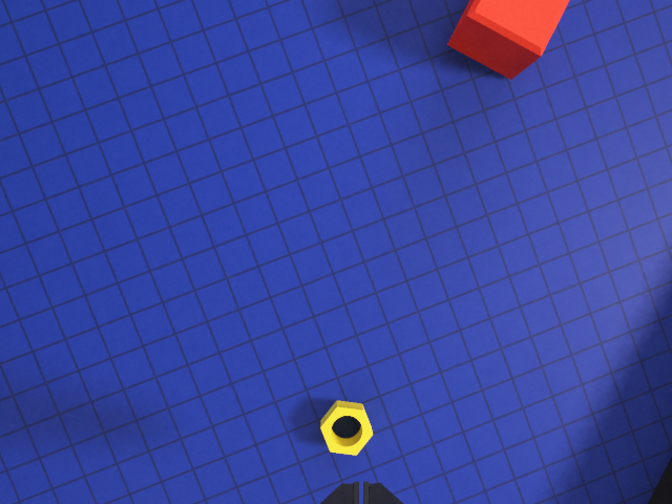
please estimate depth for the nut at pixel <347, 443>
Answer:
18 cm
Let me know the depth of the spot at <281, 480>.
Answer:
18 cm
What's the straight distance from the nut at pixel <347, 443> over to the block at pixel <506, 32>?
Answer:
12 cm
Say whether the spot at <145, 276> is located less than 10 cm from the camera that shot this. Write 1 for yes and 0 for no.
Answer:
0
